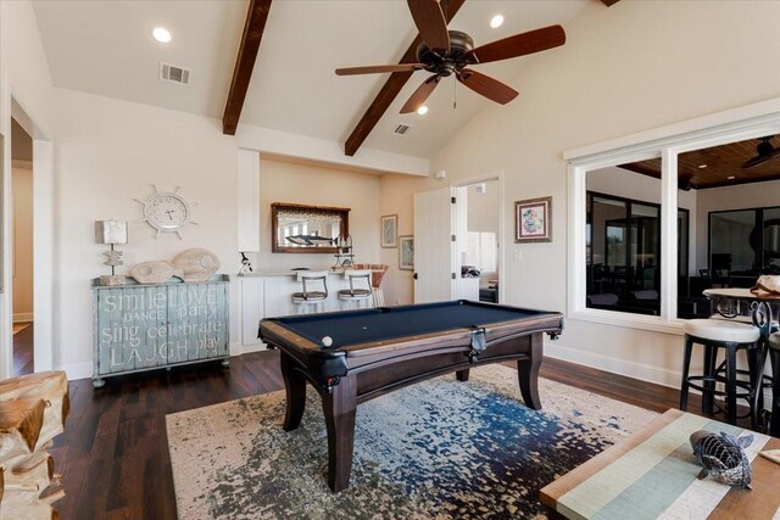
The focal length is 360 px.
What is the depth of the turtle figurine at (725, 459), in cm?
137.0
